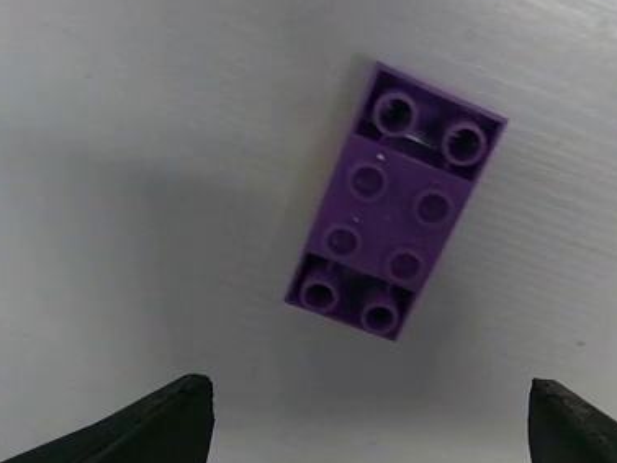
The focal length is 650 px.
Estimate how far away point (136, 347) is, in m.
0.194
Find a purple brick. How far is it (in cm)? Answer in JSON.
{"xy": [419, 146], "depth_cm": 14.4}
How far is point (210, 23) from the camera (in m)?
0.147
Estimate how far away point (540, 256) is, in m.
0.177
